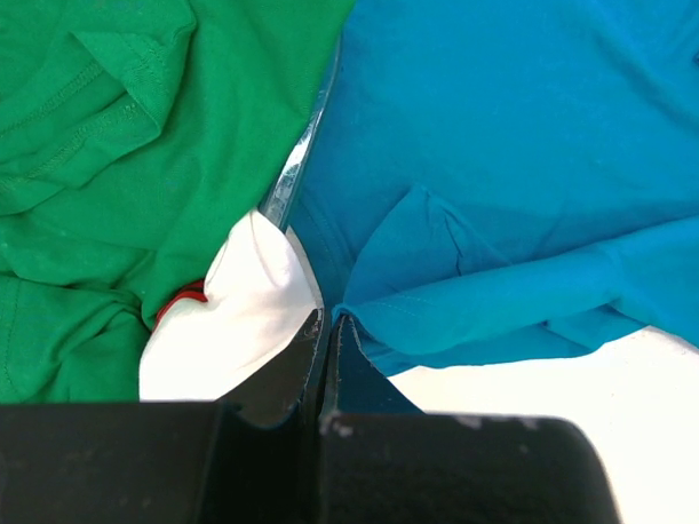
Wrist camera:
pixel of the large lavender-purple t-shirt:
no large lavender-purple t-shirt in view
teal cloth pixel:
(521, 164)
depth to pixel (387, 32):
28.2 centimeters
